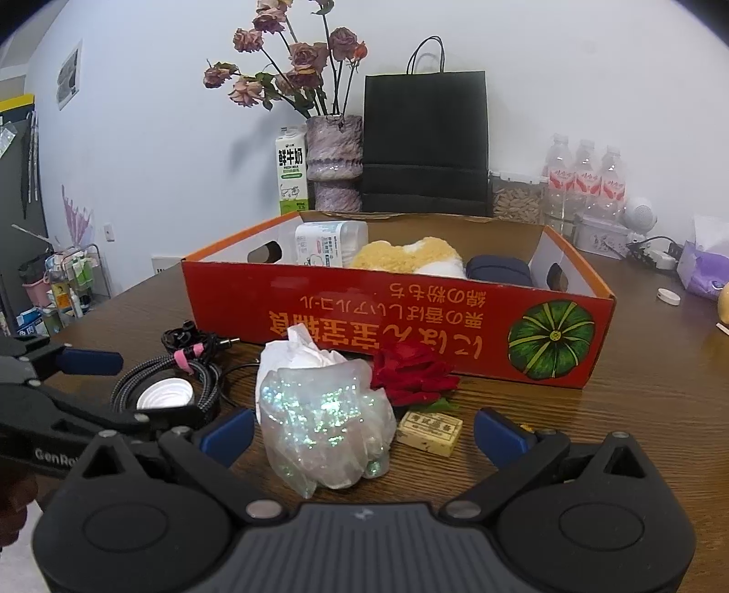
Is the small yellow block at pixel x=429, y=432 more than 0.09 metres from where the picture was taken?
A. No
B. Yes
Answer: B. Yes
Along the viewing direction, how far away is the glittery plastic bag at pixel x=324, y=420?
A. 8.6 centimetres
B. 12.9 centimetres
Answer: B. 12.9 centimetres
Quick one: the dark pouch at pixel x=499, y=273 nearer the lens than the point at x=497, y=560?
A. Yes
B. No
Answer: B. No
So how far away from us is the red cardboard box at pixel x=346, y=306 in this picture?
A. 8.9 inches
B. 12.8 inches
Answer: A. 8.9 inches
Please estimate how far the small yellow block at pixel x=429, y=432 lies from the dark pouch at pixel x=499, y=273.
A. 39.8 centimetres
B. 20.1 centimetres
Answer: B. 20.1 centimetres
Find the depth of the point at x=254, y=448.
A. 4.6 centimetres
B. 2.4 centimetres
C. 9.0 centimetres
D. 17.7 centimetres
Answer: D. 17.7 centimetres
